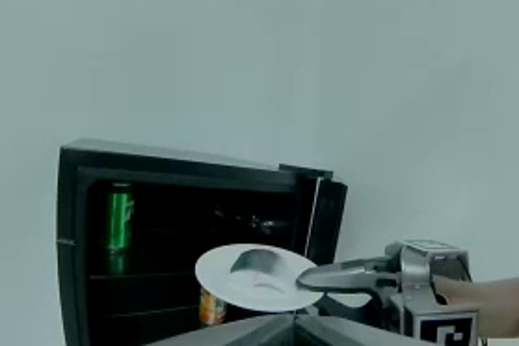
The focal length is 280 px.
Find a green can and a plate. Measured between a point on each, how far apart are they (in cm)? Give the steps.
Green can: pixel (116, 216), depth ≈ 40.8 cm
Plate: pixel (255, 276), depth ≈ 30.7 cm
Gap in the image plane ≈ 24.1 cm
Depth gap = 40.8 - 30.7 = 10.1 cm
Distance = sqrt(gap in the image plane^2 + depth gap^2) = sqrt(24.1^2 + 10.1^2) = 26.1 cm
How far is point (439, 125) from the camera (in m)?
0.664
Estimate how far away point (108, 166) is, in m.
0.286
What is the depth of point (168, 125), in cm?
64.7
